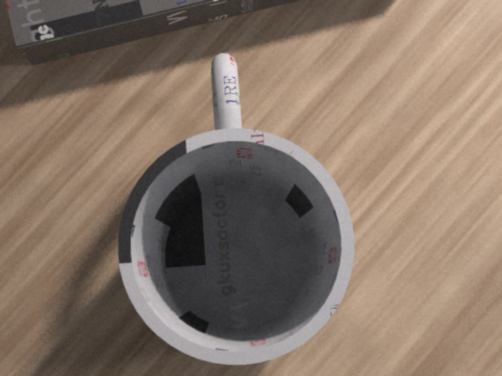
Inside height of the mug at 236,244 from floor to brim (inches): 3.9in
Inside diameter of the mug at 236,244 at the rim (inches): 2.8in
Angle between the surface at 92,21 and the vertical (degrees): 90°
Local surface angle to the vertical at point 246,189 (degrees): 90°
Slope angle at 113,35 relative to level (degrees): 90°
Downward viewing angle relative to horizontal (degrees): 83°
